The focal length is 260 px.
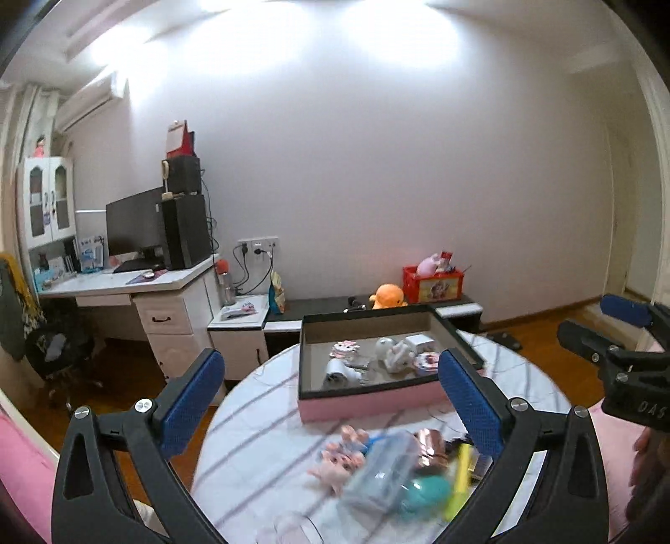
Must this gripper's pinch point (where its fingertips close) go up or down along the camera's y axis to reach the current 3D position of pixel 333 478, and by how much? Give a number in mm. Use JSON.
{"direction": "down", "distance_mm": 179}

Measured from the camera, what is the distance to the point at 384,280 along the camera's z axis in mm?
1550

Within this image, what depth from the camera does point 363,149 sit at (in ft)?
4.36

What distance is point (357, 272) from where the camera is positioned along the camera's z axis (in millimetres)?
1530

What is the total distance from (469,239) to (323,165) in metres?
1.03

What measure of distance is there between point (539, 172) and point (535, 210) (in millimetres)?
316

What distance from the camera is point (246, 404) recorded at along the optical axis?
1.148ft

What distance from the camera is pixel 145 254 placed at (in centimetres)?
133.9

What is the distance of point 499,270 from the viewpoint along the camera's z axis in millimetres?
1574

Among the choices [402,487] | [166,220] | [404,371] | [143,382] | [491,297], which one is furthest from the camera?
[491,297]

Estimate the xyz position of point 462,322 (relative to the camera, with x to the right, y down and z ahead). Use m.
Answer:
(0.723, 0.253, 1.247)

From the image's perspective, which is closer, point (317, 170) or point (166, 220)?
point (166, 220)

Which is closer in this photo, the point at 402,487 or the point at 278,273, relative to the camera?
the point at 402,487

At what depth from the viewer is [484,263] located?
1553 millimetres

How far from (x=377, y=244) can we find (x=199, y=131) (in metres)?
1.30

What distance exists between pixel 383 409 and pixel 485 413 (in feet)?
0.97

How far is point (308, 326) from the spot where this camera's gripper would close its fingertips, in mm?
397

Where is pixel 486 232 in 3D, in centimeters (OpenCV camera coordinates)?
(106.7, -29.2, 149.2)

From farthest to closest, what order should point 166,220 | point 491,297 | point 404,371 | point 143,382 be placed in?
point 491,297 → point 143,382 → point 166,220 → point 404,371

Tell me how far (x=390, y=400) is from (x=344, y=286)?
1.24m

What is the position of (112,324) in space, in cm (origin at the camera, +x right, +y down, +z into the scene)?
(-189.6, 43.6, 163.7)

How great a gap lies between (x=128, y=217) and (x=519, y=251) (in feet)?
8.82

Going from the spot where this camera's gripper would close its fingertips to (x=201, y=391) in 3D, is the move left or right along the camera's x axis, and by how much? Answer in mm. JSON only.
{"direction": "left", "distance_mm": 48}

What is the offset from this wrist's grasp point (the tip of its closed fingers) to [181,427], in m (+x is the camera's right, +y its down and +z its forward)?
(-0.048, 0.015, -0.067)

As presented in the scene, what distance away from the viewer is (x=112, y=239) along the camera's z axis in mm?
1232

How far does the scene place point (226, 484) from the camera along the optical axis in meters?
0.21

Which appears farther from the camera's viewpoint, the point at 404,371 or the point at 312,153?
the point at 312,153
